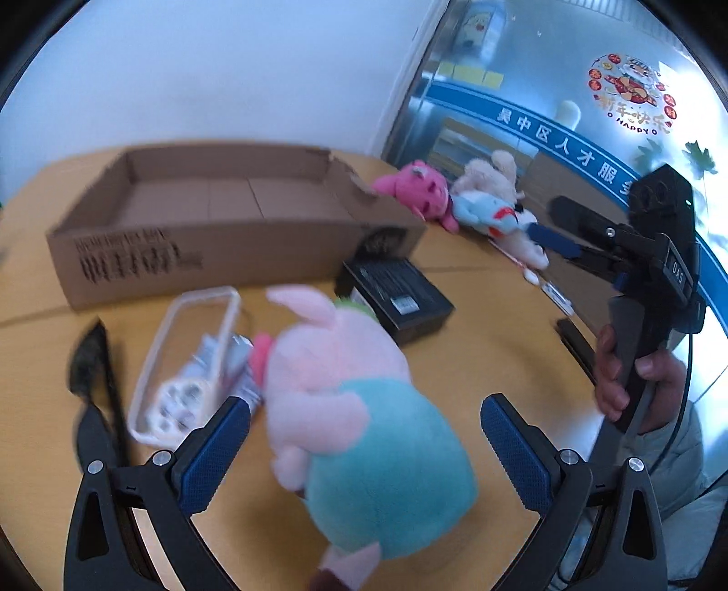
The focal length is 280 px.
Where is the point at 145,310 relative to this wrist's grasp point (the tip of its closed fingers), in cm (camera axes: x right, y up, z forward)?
(-21.5, 3.9, 8.4)

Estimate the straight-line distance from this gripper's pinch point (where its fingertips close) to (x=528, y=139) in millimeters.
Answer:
872

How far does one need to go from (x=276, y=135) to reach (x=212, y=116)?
0.28 m

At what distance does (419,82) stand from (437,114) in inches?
8.79

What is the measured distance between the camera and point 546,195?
605 millimetres

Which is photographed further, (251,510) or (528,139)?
(528,139)

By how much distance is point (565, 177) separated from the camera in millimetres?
538

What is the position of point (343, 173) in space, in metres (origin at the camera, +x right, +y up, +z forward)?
(-0.037, 0.264, 0.473)

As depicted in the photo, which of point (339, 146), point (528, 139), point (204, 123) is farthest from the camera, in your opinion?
point (339, 146)

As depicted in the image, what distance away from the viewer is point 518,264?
690 mm

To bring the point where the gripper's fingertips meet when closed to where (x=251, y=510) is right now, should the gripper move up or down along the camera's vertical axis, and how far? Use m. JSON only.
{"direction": "down", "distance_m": 0.099}

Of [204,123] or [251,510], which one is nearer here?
[251,510]

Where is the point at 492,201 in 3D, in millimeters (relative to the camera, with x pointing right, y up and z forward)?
(324, 286, 612)

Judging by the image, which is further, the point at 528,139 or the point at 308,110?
the point at 308,110

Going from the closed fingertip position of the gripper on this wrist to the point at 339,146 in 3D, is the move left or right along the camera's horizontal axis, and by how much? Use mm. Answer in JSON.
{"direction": "left", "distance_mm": 105}

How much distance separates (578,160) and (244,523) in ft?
3.01

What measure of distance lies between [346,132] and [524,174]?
0.74 metres

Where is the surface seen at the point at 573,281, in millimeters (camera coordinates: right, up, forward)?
(608, 99, 642)

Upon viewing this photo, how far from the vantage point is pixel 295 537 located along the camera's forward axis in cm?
14.3

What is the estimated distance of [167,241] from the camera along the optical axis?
0.621 ft

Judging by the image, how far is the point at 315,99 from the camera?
2.745ft

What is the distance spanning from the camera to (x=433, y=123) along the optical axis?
2.905ft

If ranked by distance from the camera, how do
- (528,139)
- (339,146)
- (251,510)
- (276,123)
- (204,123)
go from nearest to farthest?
(251,510)
(528,139)
(204,123)
(276,123)
(339,146)

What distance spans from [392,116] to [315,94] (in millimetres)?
362

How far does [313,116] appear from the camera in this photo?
2.921 ft

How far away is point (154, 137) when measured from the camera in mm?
648

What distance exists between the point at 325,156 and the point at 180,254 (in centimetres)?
39.9
